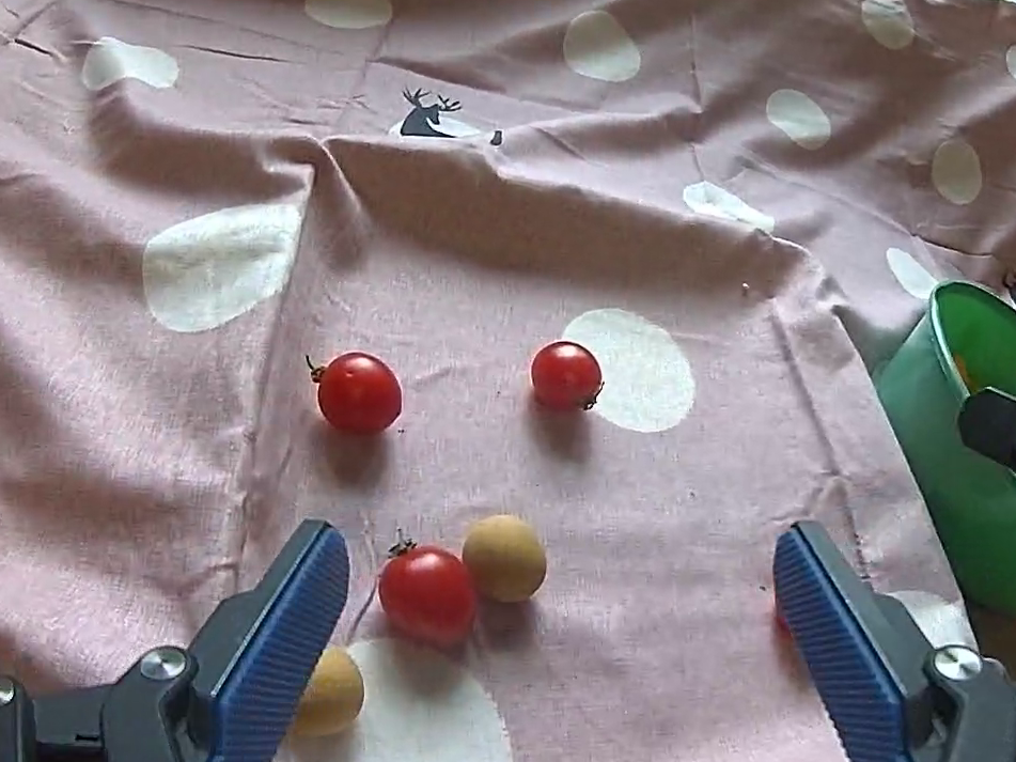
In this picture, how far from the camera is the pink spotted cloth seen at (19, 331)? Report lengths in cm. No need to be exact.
17 cm.
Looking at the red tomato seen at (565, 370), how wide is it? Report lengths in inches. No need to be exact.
1 in.
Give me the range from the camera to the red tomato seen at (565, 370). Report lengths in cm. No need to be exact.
26 cm.
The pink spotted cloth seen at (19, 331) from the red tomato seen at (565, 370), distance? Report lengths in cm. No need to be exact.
21 cm.
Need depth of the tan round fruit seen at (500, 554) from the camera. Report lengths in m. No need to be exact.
0.20 m.
